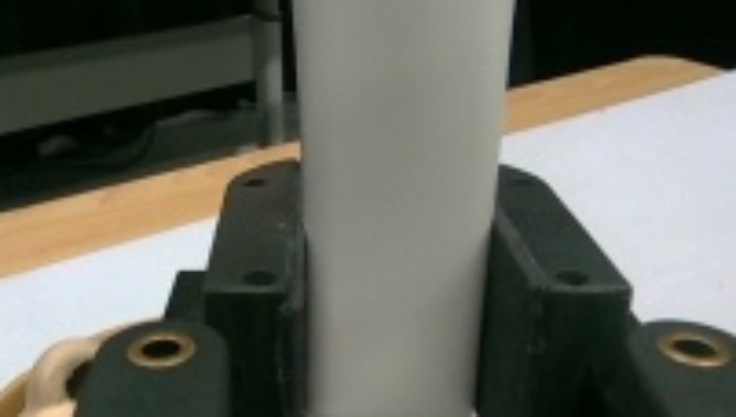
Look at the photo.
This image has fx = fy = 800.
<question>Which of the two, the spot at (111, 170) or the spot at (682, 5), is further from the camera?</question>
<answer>the spot at (111, 170)</answer>
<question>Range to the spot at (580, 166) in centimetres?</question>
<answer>40.9 centimeters</answer>
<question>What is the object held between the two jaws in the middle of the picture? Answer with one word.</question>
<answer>Cylinder</answer>
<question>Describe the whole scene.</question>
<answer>Two dark gripper jaws are on either side of a smooth, pale upright object above a table with a light wooden edge and a white covering. Part of a tan object shows at the lower left. The background is dark, with a grey frame or piece of furniture at the upper left.</answer>
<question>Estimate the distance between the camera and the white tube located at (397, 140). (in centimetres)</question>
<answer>8.8 centimeters</answer>
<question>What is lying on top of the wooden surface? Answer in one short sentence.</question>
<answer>A white sheet is lying on the wooden surface.</answer>
